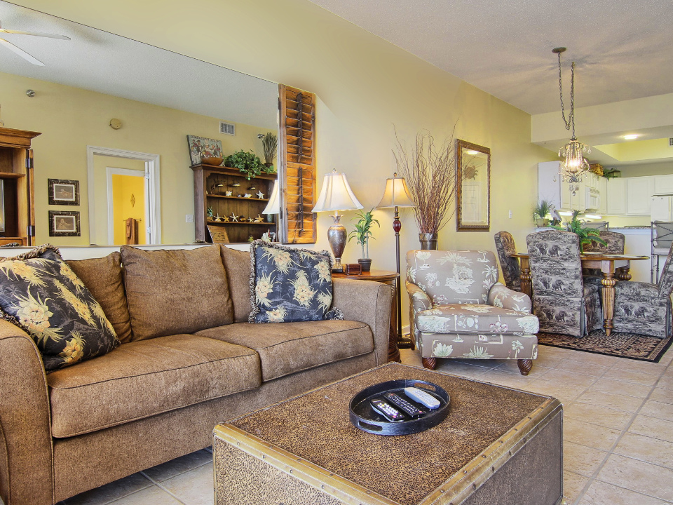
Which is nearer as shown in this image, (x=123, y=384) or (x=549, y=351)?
(x=123, y=384)

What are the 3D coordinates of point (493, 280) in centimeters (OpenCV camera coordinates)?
(121, 22, 365)

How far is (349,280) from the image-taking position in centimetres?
279

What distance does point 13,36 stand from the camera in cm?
199

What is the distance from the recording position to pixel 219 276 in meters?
2.52

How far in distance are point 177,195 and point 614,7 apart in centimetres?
370

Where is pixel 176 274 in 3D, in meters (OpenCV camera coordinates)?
(-0.85, 0.12, 2.32)

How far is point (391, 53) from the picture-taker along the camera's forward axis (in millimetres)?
4324

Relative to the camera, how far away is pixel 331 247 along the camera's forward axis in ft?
11.1

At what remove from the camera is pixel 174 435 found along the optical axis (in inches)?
66.5

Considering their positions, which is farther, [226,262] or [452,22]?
[452,22]

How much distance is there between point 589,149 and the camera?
7572 mm

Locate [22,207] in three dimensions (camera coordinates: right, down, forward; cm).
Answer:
(-152, -22, 206)

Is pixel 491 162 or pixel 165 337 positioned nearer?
pixel 165 337

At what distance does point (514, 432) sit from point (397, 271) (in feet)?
9.11

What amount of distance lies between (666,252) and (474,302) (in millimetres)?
3963

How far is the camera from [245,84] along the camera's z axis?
3.03 metres

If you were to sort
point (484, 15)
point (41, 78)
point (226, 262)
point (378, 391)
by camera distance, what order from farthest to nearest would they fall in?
point (484, 15) > point (226, 262) > point (41, 78) > point (378, 391)

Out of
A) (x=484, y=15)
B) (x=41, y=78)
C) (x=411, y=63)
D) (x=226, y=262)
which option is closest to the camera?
(x=41, y=78)

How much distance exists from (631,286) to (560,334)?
767mm

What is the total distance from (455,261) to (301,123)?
1.59m

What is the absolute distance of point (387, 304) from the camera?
8.67 feet

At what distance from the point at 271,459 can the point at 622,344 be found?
3.99 meters
